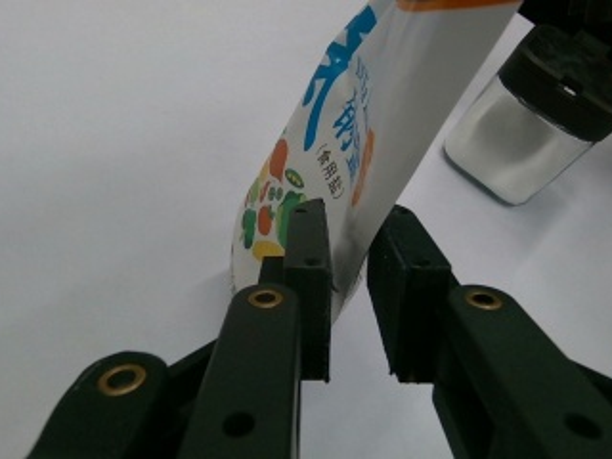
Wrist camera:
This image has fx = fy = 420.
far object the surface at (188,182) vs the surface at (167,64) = The surface at (167,64)
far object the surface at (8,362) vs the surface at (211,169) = The surface at (211,169)
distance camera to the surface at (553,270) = 264mm
